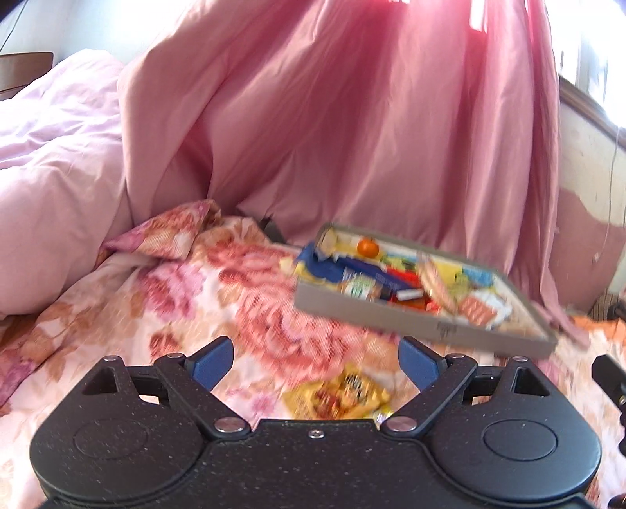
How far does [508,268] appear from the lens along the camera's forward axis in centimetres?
51.0

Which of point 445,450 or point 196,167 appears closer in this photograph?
point 445,450

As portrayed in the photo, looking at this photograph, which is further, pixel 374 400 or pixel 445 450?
pixel 374 400

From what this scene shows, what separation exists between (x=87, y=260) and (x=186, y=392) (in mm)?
341

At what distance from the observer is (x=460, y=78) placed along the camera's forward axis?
0.400 m

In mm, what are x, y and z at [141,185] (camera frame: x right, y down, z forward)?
(-227, -110, 322)

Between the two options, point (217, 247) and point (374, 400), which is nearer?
point (374, 400)

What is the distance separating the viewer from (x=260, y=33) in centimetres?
36.5

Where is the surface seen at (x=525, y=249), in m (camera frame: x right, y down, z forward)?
(0.457, -0.046, 0.520)

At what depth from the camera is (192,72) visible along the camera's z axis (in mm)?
314

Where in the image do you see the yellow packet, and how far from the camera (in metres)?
[339,396], 0.278 metres

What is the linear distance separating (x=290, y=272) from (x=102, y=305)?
251 millimetres

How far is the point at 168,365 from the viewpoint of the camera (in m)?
0.084

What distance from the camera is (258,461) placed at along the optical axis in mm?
48

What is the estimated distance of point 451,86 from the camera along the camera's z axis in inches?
15.90

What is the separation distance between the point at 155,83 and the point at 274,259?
0.297 meters

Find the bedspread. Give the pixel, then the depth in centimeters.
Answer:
[117,313], 29.9 centimeters

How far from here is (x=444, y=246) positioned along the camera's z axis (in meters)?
0.588

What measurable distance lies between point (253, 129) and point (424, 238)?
0.397m

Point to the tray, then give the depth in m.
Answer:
[391, 319], 0.294 m
